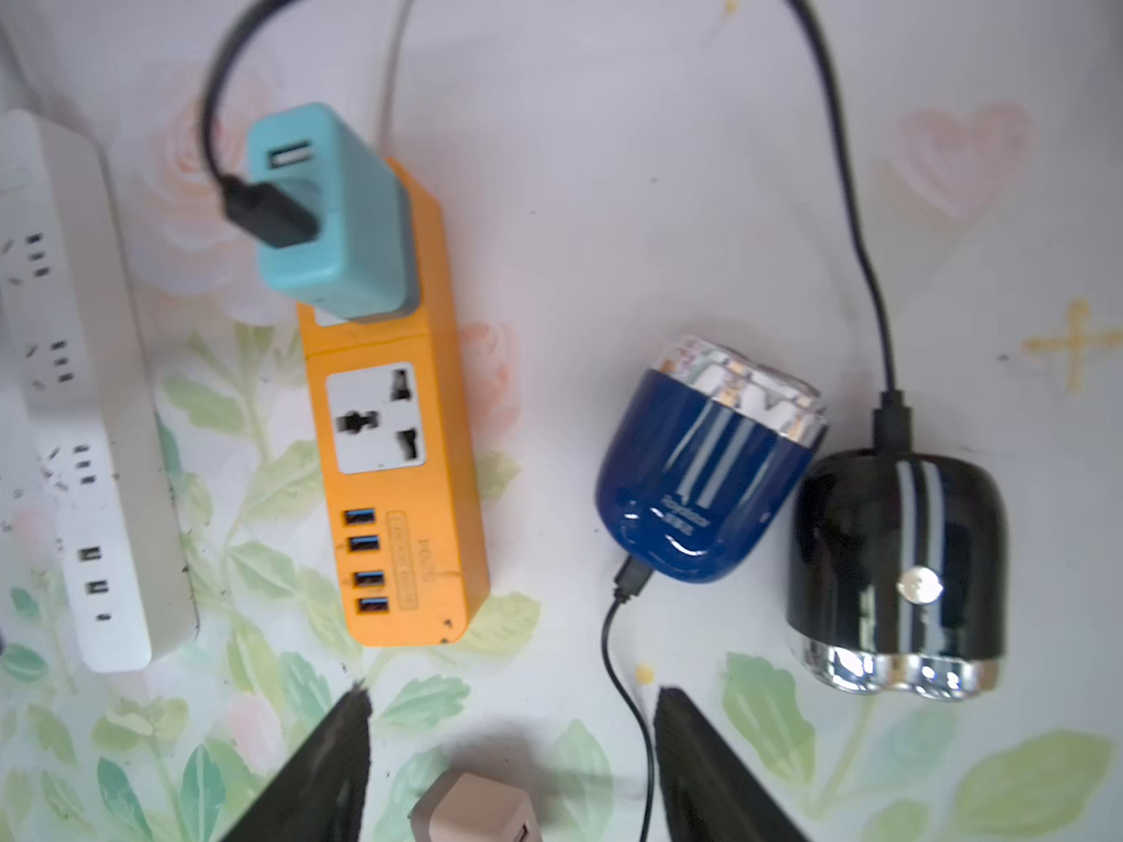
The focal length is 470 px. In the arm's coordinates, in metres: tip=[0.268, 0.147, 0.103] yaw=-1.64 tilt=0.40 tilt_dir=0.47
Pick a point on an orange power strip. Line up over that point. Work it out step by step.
Orange power strip: at (405, 513)
Going straight down, the gripper lands at: (567, 545)
Error right in the picture ≈ -0.055 m
Error up in the picture ≈ 0.016 m
Picture right, in the arm's axes = (cos(yaw), sin(yaw)) = (cos(-1.64), sin(-1.64)) = (-0.069, -0.998)
Picture up, in the arm's axes = (-sin(yaw), cos(yaw)) = (0.998, -0.069)
Move = error right × picture right + error up × picture up = -0.055 × (-0.069, -0.998) + 0.016 × (0.998, -0.069) = (0.020, 0.054) m
Goal = tip + move = (0.268, 0.147) + (0.020, 0.054) = (0.288, 0.201) m
Distance to move = √(0.020² + 0.054²) = 0.058 m
Lined up already (within 0.02 m)? 0.058 ≥ 0.02, so no
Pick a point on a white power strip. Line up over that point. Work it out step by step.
White power strip: at (54, 250)
Going straight down, the gripper lands at: (567, 545)
Error right in the picture ≈ -0.213 m
Error up in the picture ≈ 0.110 m
Picture right, in the arm's axes = (cos(yaw), sin(yaw)) = (cos(-1.64), sin(-1.64)) = (-0.069, -0.998)
Picture up, in the arm's axes = (-sin(yaw), cos(yaw)) = (0.998, -0.069)
Move = error right × picture right + error up × picture up = -0.213 × (-0.069, -0.998) + 0.110 × (0.998, -0.069) = (0.124, 0.205) m
Goal = tip + move = (0.268, 0.147) + (0.124, 0.205) = (0.392, 0.352) m
Distance to move = √(0.124² + 0.205²) = 0.240 m
Lined up already (within 0.02 m)? 0.240 ≥ 0.02, so no
